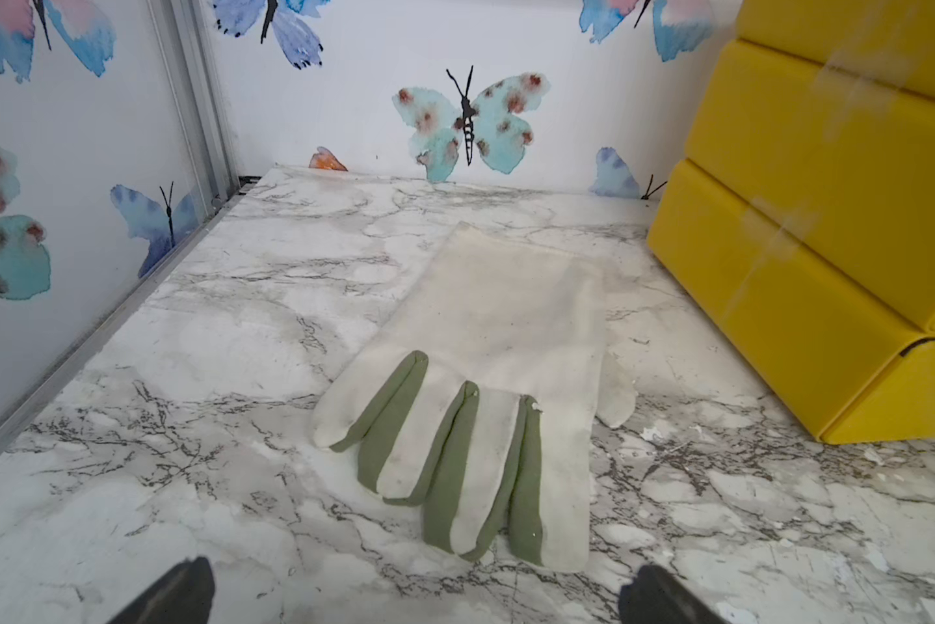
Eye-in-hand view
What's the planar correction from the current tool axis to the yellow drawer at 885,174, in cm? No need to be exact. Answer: It's 22cm right and 6cm up in the gripper's frame.
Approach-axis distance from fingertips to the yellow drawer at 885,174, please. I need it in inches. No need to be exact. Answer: That'd be 6in.
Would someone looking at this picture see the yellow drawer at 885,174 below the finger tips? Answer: No.
